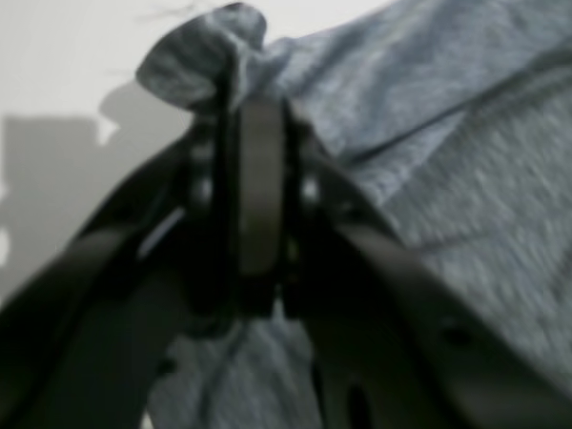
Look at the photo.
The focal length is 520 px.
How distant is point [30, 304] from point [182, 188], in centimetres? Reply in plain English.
The distance of point [182, 188] from point [30, 304] is about 3.4 cm.

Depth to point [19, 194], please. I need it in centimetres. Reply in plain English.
From the viewpoint of this photo, point [19, 194] is 24.0 cm away.

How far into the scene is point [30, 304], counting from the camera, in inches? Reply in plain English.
The camera is separated from point [30, 304] by 2.5 in.

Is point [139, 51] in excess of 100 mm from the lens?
Yes.

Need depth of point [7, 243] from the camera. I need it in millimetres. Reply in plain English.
The camera sees point [7, 243] at a depth of 239 mm.

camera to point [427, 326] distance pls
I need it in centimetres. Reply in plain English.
From the lens, point [427, 326] is about 6.4 cm away.

